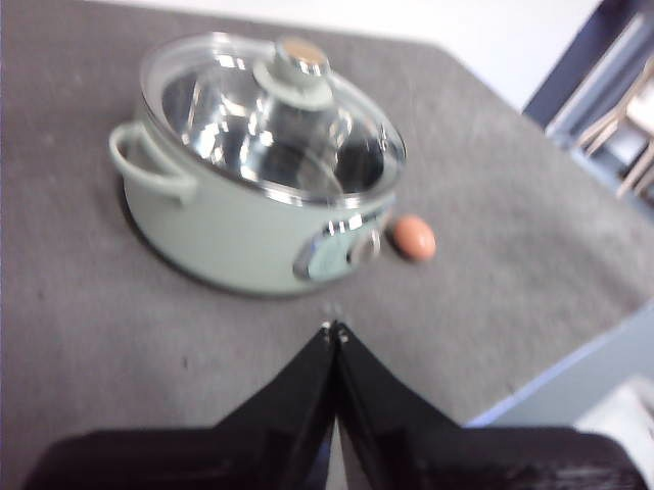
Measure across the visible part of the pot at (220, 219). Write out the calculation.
Real size: about 21.6 cm
Edges: (216, 286), (291, 37)
Size in the image = sqrt((291 - 216)^2 + (286 - 37)^2) = 260 px
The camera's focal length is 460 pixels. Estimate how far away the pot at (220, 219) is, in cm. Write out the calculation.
Depth = focal length * real size / size in the image = 460 * 21.6 / 260 = 38.2 cm
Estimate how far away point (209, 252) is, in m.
0.374
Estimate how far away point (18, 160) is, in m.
0.438
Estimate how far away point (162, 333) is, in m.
0.376
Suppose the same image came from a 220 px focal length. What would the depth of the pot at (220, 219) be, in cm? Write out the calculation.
Depth = focal length * real size / size in the image = 220 * 21.6 / 260 = 18.3 cm
